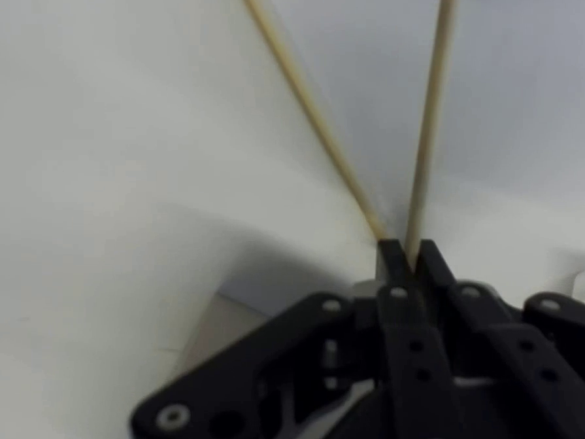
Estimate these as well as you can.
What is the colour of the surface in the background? Whitish or light grey
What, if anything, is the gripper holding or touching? The gripper's black fingers appear to be holding at least one thin, pale tan stick at their tips.
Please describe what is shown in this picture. A black gripper with visible screws is seen against a pale background, with two thin tan sticks extending upward from near its fingertips in a V shape.
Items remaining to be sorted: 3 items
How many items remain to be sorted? 3 items
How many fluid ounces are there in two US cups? There are 16 US fluid ounces in two US cups.
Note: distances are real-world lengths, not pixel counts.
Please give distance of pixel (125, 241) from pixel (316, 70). ~10.7 centimetres.
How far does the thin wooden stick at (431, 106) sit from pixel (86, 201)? ~14.0 centimetres.
